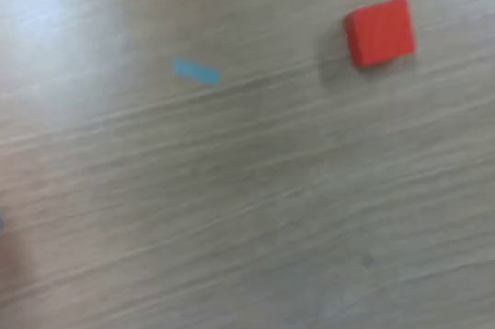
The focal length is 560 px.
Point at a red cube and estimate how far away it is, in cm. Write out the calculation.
Location: (380, 36)
Edge pixels: (348, 40), (410, 25)
Size in the image = √((410 − 348)² + (40 − 25)²) = 64 px
True size ≈ 3.0 cm
Distance from the camera = focal length × true size / size in the image = 560 × 3.0 / 64 = 26.2 cm
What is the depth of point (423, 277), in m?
0.312
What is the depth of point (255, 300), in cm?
30.8
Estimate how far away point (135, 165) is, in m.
0.291
